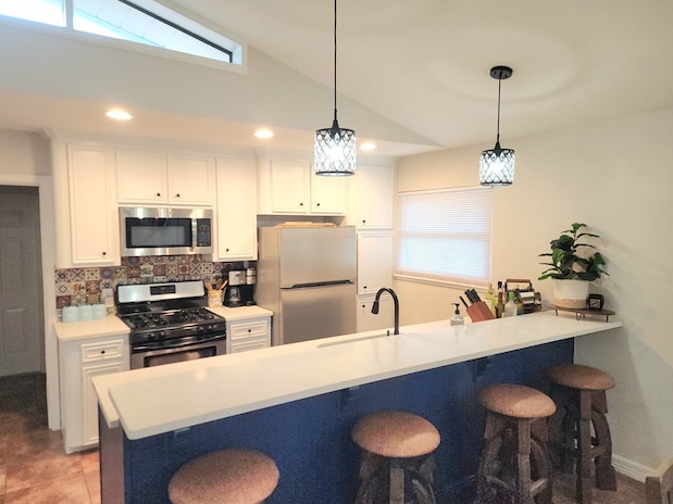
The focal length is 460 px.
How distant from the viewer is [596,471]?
289 centimetres

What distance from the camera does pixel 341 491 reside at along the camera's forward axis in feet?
7.29

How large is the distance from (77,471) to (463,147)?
152 inches

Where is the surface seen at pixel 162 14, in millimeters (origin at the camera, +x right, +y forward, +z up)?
(-1052, 2758, 1436)

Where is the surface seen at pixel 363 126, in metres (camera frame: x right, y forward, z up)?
(0.21, 3.52, 0.97)

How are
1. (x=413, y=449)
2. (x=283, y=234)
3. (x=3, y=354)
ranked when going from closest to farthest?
(x=413, y=449) < (x=283, y=234) < (x=3, y=354)

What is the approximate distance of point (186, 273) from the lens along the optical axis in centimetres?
413

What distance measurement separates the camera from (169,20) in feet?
9.14

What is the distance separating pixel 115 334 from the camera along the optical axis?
10.6 feet

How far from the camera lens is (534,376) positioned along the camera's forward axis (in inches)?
119

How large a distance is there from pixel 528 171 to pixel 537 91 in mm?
834

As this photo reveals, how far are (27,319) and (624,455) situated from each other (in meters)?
5.69

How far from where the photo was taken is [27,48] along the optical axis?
236cm

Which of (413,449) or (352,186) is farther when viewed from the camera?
(352,186)

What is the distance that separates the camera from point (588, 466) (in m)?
2.67

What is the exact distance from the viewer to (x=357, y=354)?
7.41 feet

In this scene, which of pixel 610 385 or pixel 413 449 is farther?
pixel 610 385

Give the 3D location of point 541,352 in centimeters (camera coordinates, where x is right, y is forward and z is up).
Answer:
(139, 308, -68)

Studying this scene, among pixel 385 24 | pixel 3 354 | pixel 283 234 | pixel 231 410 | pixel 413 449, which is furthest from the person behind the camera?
pixel 3 354

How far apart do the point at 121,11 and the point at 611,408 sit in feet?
13.1

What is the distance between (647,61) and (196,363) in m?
2.78

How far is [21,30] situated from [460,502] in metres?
3.49

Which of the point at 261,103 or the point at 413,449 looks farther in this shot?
the point at 261,103
